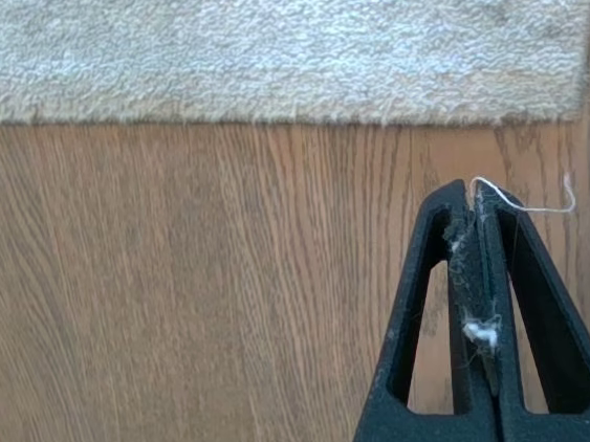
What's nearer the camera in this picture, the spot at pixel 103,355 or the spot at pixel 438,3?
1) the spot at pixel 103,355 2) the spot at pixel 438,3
2
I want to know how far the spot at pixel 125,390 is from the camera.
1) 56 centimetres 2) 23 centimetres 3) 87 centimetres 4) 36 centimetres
1
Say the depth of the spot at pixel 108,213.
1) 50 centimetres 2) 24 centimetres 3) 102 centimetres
1
